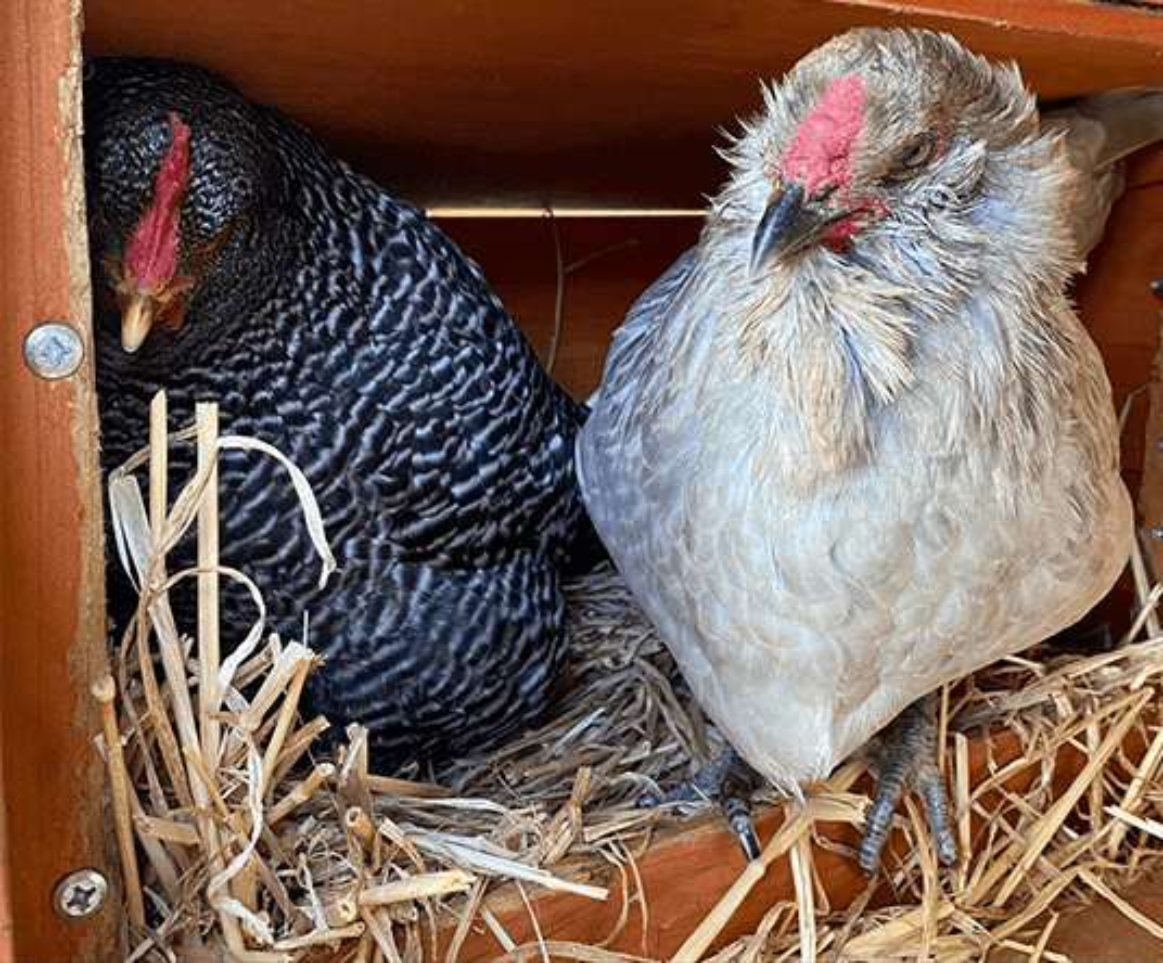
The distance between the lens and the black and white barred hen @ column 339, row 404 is 66.6 centimeters.
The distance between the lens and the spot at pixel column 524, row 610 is 72.4 centimeters.
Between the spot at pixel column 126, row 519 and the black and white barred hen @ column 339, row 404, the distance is 13.8 centimeters.
